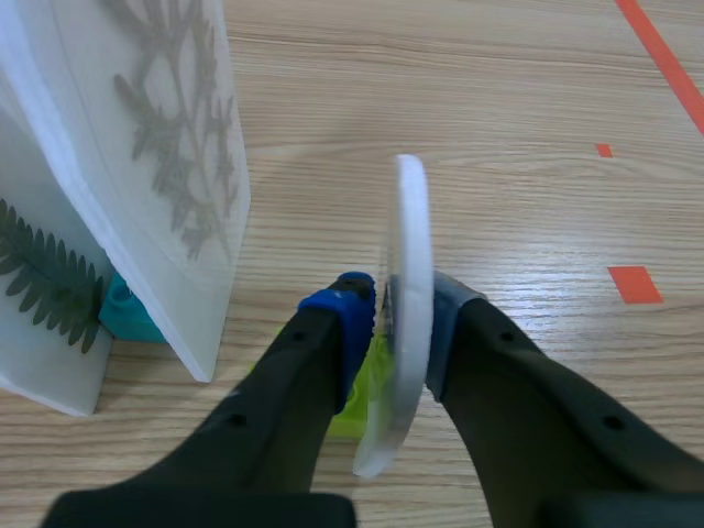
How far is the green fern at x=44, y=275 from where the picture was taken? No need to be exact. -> It's roughly 0.11 m from the lens.
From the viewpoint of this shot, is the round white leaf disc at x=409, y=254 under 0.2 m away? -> Yes
